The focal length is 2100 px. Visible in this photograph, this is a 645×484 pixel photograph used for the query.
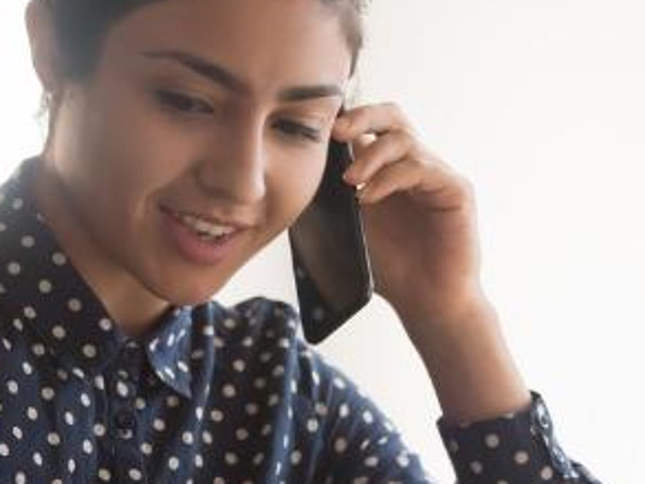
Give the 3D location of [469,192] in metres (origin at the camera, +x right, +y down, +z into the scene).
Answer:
(0.11, -0.04, 1.64)

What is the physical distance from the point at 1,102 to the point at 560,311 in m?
0.94

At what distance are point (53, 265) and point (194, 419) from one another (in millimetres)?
163

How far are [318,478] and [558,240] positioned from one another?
1689mm

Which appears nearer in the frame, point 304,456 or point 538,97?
point 304,456

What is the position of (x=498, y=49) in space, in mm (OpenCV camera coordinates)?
(281, -308, 3389)

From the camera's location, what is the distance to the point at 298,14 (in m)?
1.43

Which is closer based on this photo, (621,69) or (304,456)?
(304,456)

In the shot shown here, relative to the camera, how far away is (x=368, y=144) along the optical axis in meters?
1.58

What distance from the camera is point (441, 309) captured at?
1611mm

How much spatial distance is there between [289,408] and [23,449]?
0.28m

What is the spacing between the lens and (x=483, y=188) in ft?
11.1

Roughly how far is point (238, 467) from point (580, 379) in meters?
1.76

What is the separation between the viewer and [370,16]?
137 inches

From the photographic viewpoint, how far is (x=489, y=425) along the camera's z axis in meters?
1.58

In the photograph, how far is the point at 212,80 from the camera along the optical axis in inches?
55.4

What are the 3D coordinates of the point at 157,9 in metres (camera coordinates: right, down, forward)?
(-0.11, -0.16, 1.42)

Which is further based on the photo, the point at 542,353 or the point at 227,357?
the point at 542,353

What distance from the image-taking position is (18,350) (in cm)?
144

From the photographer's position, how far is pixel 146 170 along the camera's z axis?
1429 mm

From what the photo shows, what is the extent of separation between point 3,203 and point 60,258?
0.25ft
